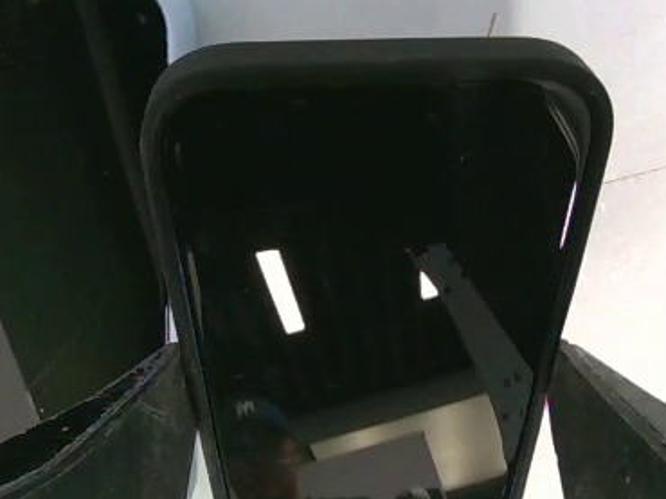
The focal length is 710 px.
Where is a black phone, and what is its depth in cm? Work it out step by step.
Location: (375, 290)
Edges: (176, 320), (565, 312)
Span in pixels = √((565 - 176)² + (320 - 312)²) = 389 px
True span ≈ 7.5 cm
Distance from the camera = focal length · true span / span in pixels = 710 · 7.5 / 389 = 13.7 cm
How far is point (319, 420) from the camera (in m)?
0.152
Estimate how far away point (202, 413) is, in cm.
14.6
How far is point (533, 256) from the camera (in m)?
0.132
